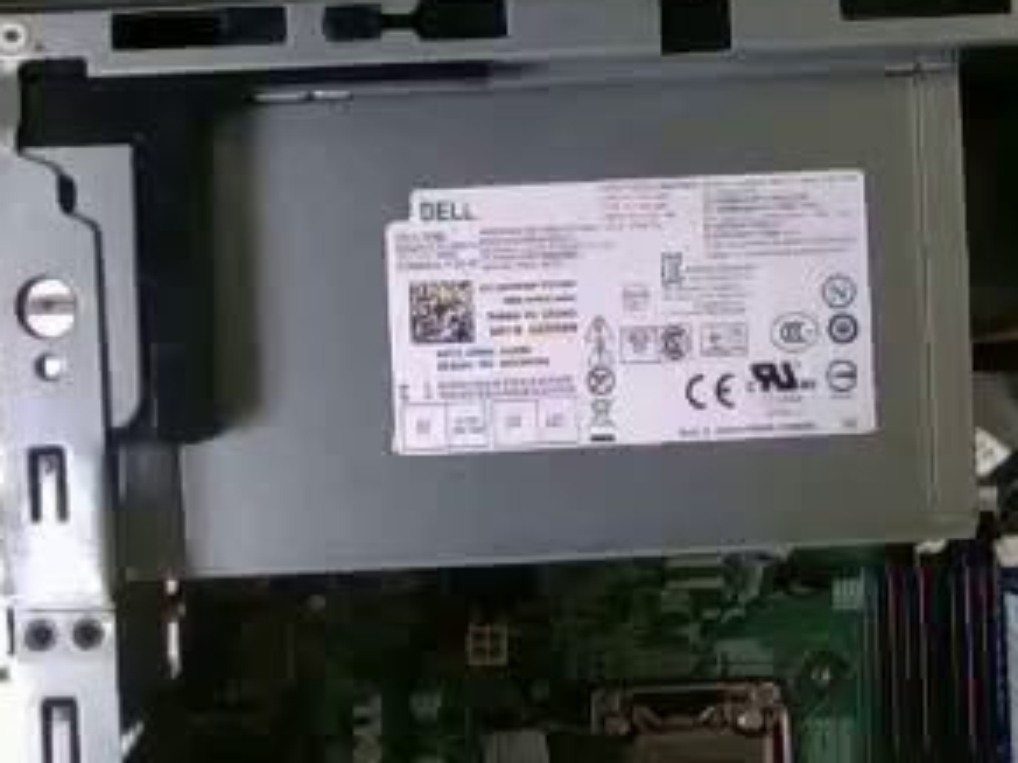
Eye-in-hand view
To drag the green motherboard @ (372, 722) across to the white label, does it go up or down in the image?

Up

Quick one: is the white label closer to the lens than the green motherboard @ (372, 722), or farther?

Closer

which direction does the green motherboard @ (372, 722) need to be dragged to reach the white label, right or left?

Right

Quick one: the white label narrower than 0.03 metres? Yes or no?

No

